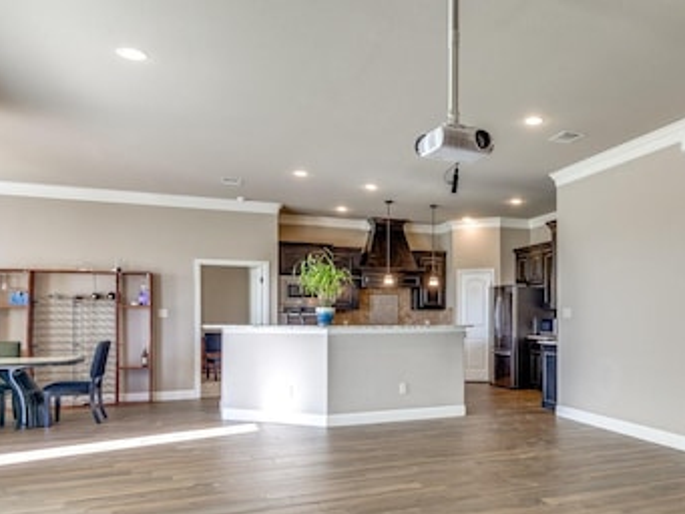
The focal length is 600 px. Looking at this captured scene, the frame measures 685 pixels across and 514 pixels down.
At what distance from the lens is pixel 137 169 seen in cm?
765

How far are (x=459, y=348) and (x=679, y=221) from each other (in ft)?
9.75

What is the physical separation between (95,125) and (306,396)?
3260mm

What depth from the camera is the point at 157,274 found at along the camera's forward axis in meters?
9.11

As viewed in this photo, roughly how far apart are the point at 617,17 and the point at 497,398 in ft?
19.8

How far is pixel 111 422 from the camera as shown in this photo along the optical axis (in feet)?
23.6

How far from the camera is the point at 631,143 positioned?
5.50 metres

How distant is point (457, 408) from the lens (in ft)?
22.5

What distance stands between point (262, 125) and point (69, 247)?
174 inches

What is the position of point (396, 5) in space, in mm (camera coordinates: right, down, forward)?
(325, -1353, 3391)

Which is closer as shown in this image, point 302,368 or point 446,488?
point 446,488

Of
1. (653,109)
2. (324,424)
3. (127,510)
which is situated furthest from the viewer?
(324,424)

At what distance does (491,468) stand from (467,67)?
9.69ft

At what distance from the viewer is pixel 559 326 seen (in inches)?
263

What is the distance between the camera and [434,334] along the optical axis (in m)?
6.94

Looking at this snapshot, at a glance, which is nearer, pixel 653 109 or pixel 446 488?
pixel 446 488

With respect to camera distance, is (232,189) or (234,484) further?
(232,189)

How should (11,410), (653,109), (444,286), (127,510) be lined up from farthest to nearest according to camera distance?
(444,286)
(11,410)
(653,109)
(127,510)

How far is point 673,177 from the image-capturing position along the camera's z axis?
198 inches

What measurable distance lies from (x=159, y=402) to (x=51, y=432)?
86.7 inches

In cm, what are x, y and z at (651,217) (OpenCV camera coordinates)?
(293, -39, 528)

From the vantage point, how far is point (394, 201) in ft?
29.7

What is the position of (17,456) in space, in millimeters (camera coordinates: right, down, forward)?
(-2668, 1718, 5542)
